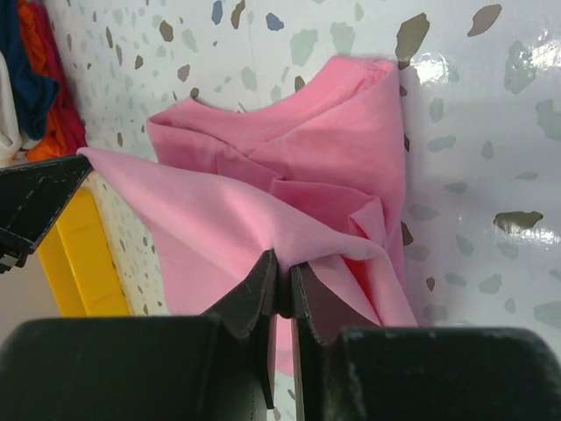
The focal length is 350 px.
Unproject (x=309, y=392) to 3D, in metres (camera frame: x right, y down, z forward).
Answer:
(0.004, 0.032, 0.061)

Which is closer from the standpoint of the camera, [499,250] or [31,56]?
[499,250]

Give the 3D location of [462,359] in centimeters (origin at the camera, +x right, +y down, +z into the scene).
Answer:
(1.6, 1.3, 3.1)

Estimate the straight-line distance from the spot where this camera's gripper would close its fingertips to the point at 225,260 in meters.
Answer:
0.035

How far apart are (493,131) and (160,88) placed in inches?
11.19

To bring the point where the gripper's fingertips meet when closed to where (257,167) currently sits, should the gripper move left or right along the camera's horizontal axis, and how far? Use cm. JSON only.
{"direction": "left", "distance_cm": 2.0}

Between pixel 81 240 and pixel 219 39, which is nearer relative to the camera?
pixel 219 39

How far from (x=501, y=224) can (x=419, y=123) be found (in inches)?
2.52

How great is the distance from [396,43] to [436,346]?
17.6cm

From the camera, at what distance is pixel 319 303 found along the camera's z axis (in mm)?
86

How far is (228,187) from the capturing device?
0.182 metres

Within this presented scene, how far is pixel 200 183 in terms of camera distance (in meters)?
0.193

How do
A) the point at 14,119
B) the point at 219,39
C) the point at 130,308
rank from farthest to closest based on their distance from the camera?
1. the point at 130,308
2. the point at 14,119
3. the point at 219,39

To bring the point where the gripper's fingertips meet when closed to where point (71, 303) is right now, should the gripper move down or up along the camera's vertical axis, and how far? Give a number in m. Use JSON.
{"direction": "down", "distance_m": 0.172}

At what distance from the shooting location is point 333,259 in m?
0.154

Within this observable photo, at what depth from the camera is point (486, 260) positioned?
0.575 ft

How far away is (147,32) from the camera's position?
31.1 centimetres

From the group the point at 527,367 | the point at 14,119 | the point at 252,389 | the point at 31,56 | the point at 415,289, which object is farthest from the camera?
the point at 31,56

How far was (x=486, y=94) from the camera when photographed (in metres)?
0.153

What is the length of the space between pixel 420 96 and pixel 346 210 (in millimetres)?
72

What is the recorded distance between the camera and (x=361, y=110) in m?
0.182

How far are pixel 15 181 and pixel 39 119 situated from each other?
22.6 centimetres

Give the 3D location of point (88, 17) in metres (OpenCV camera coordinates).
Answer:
(-0.219, -0.219, 0.376)

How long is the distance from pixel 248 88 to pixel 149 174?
0.094 meters

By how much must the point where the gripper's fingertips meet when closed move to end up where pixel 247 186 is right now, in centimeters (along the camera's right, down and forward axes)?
(-1.9, -3.3, 3.0)

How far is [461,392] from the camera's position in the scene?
0.096ft

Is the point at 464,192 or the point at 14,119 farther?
the point at 14,119
